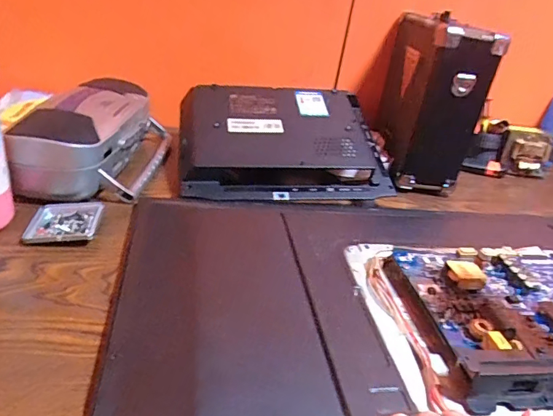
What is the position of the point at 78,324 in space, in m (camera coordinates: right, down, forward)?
(-0.169, 0.100, 0.380)

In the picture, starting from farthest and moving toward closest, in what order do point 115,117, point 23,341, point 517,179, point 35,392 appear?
point 517,179 → point 115,117 → point 23,341 → point 35,392

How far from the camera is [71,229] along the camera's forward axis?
47.7cm

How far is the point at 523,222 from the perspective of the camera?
1.938ft

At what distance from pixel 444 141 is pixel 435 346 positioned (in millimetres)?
571

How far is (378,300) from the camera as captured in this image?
0.406 m

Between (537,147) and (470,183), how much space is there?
0.161 m

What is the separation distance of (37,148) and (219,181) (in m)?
0.213

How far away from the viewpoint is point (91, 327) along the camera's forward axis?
379 mm

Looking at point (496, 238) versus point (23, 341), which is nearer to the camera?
point (23, 341)

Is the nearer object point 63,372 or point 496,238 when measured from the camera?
point 63,372

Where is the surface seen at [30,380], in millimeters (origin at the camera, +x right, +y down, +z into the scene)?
(-182, 128, 328)

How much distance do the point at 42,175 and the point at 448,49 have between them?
533 mm

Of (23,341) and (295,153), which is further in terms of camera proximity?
(295,153)

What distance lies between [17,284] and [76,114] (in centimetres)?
22.9

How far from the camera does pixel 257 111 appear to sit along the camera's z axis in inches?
25.73

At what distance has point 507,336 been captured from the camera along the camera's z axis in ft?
1.186

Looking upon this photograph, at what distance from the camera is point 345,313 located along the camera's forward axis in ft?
1.273

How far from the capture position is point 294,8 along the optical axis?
2.808 feet

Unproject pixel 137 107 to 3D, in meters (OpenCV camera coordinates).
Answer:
(-0.201, -0.145, 0.641)

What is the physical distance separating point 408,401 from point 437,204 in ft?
1.413

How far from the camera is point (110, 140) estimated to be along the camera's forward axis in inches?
21.47

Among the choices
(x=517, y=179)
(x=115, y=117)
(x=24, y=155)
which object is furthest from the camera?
(x=517, y=179)
